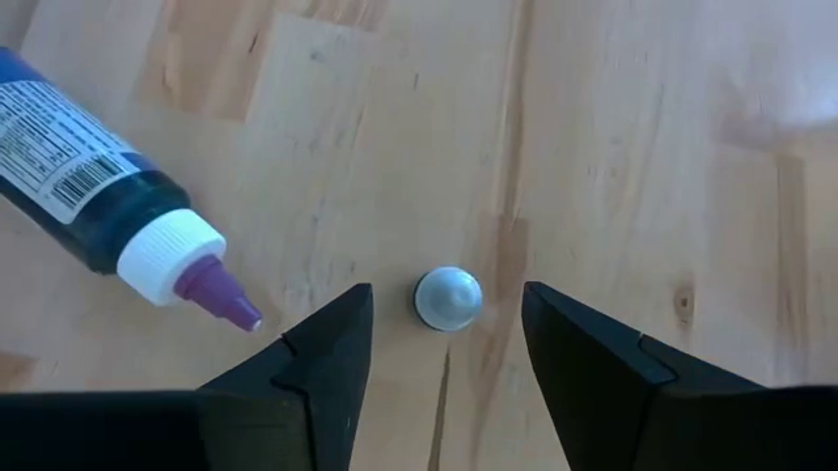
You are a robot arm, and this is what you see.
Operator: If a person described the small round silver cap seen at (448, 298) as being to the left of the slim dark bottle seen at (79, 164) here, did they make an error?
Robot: yes
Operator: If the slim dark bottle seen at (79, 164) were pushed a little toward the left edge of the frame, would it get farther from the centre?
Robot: yes
